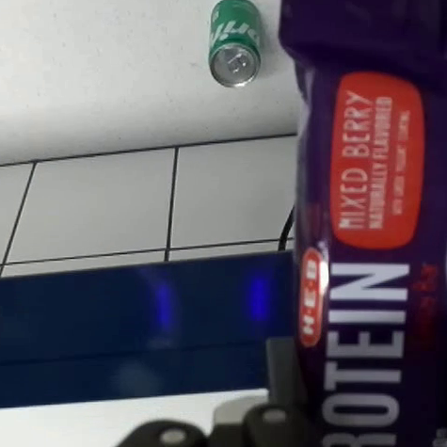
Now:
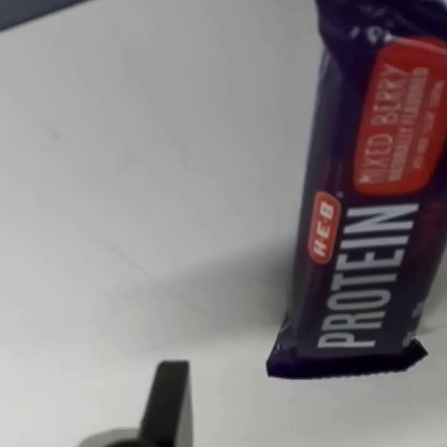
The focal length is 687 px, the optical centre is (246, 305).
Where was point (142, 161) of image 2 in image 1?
hidden
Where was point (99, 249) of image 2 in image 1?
out of view
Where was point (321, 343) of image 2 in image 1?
out of view
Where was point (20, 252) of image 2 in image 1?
out of view
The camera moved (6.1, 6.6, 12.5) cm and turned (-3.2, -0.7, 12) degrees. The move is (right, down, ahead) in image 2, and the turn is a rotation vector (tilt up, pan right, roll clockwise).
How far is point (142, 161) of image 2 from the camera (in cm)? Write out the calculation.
Match in image 1: hidden, so can't triangulate
Estimated depth ~ 15.7 cm
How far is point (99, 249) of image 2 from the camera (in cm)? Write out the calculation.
Match in image 1: out of view, so can't triangulate
Estimated depth ~ 17.6 cm
